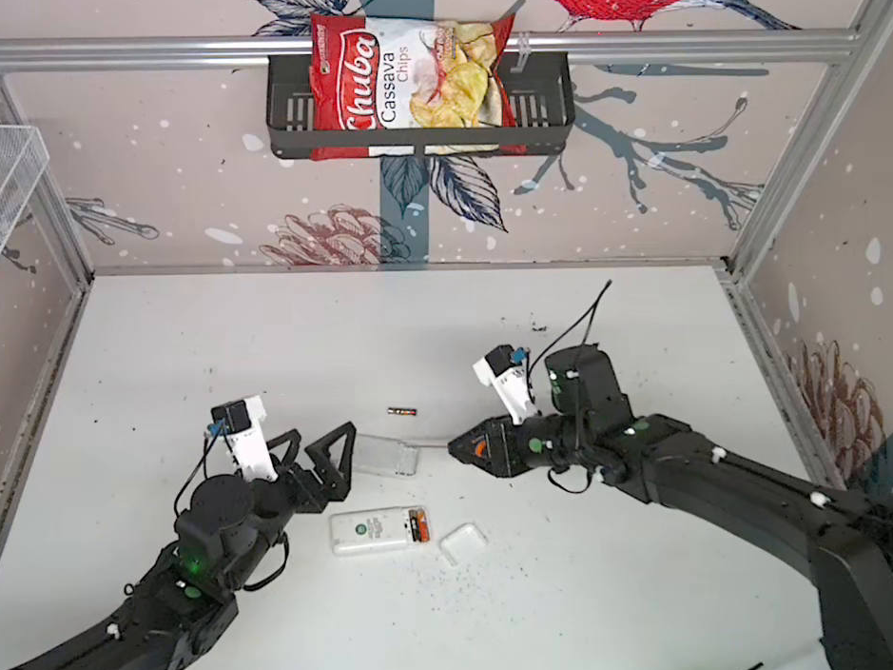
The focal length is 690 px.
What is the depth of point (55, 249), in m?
1.21
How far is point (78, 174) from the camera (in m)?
1.13
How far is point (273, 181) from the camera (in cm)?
114.6
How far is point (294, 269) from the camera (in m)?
1.27
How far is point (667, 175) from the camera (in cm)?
114.7
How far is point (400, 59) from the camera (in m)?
0.88
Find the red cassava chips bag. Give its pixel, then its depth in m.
(367, 73), 0.884 m
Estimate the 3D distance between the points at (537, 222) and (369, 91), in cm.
45.5
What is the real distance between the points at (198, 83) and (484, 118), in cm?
43.2
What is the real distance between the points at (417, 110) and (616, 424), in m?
0.47
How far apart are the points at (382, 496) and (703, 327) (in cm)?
61.5
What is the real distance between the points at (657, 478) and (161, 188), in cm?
87.6
